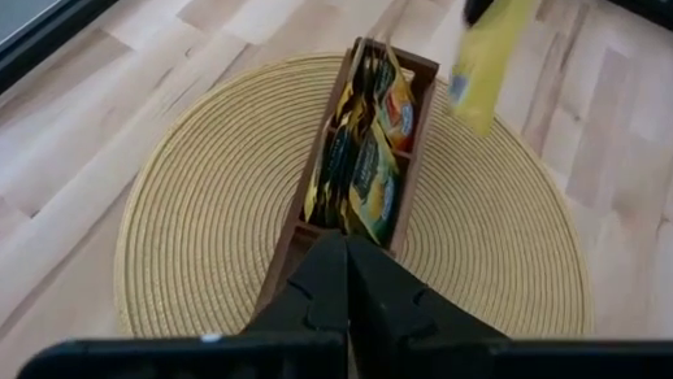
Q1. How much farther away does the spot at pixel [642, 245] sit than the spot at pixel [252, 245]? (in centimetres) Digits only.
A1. 7.2

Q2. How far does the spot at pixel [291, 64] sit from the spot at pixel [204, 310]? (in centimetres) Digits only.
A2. 22.9

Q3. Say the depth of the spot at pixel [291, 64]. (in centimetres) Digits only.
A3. 38.6

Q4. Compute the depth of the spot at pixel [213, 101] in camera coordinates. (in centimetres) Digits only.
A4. 35.2

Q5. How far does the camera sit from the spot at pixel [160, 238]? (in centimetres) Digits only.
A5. 29.8

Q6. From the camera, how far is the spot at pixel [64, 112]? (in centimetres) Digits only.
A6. 32.3

